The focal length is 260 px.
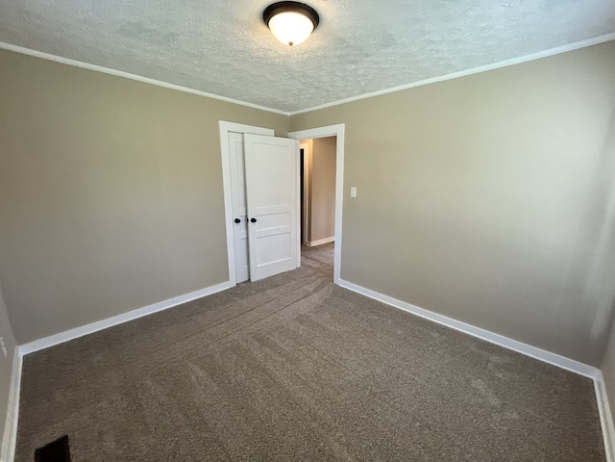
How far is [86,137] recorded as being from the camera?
213 centimetres

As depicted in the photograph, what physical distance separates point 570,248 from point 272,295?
2.72 meters

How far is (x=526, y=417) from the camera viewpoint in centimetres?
156

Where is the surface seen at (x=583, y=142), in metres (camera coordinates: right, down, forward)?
(1.86, -0.59, 1.73)

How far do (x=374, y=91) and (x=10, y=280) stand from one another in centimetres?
353

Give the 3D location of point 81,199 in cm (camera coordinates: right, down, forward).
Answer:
(-190, -26, 217)

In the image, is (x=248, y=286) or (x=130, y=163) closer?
(x=130, y=163)

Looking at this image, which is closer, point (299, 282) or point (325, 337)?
point (325, 337)

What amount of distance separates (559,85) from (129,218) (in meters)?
3.59

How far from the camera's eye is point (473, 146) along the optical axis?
7.14ft

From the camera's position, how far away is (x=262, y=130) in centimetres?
335

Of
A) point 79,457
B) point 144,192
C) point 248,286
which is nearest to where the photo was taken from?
point 79,457

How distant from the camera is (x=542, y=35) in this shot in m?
1.58

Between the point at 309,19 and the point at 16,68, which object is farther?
the point at 16,68

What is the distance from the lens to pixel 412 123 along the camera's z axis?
8.21ft

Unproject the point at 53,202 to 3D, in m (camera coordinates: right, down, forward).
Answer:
(-2.02, -0.22, 2.05)

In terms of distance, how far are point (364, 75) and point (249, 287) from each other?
2.66 meters

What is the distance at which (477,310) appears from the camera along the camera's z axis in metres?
2.34

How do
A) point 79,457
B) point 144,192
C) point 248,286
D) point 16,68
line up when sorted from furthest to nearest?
point 248,286, point 144,192, point 16,68, point 79,457

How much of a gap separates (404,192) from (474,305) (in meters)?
1.23

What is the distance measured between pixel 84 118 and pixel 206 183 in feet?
3.67

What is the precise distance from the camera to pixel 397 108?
2.58m

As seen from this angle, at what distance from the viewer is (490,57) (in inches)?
74.3
